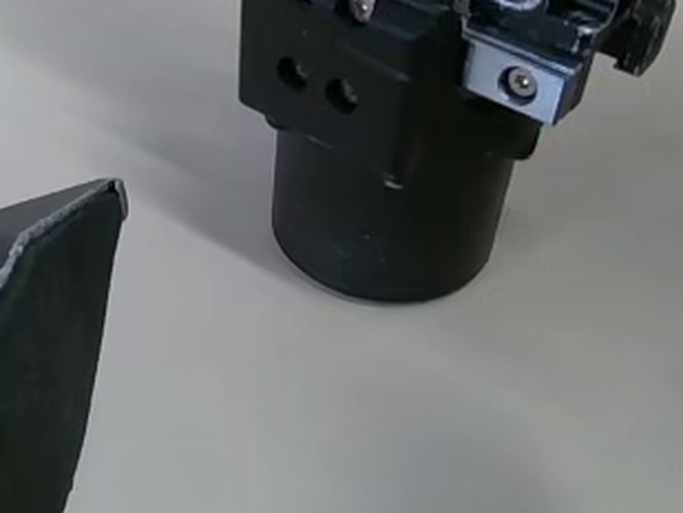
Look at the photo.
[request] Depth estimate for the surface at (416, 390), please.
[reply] 15.5 cm.
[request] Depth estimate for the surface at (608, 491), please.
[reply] 14.2 cm.
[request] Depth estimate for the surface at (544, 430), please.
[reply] 15.0 cm.
